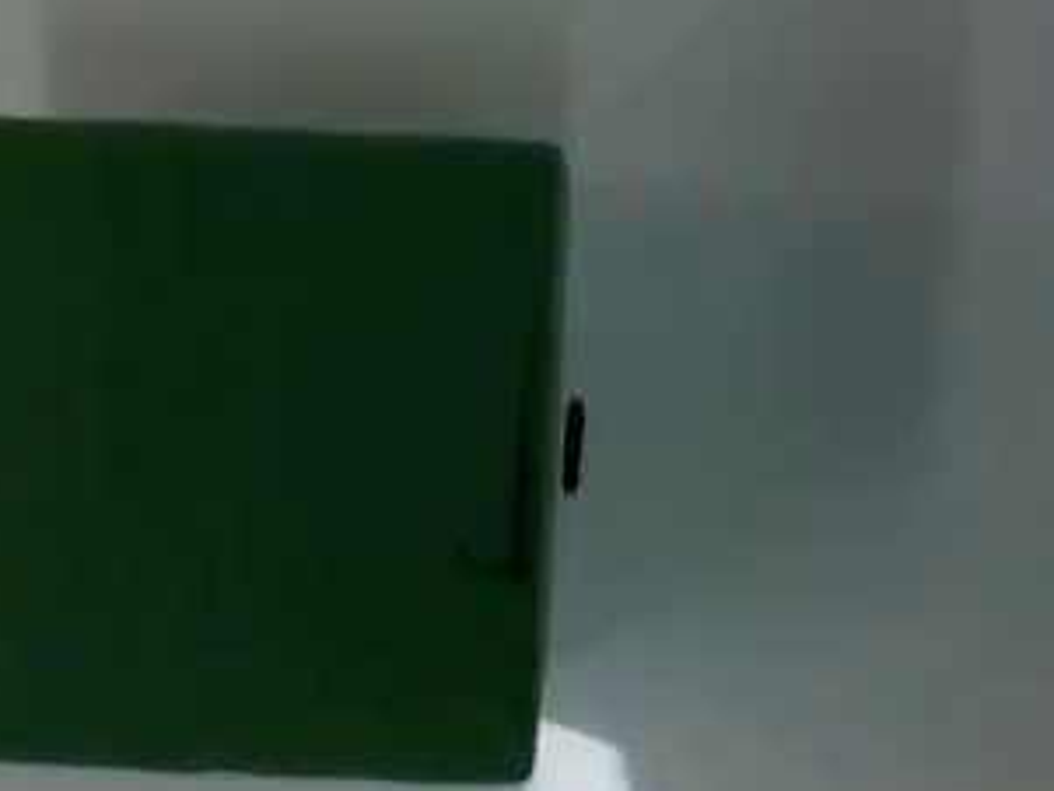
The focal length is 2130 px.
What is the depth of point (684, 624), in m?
0.218
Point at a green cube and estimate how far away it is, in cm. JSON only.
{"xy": [236, 446], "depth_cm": 16.7}
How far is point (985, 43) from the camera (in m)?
0.212
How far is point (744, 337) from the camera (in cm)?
21.5
